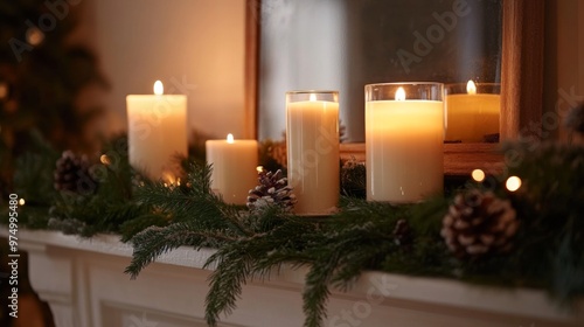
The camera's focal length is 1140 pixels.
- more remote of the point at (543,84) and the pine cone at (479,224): The point at (543,84)
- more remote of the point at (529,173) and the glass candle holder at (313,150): The glass candle holder at (313,150)
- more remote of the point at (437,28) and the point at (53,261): The point at (53,261)
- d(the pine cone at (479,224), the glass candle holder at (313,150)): 0.35 m
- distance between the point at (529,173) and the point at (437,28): 0.37 m
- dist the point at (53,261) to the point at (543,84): 0.89 m
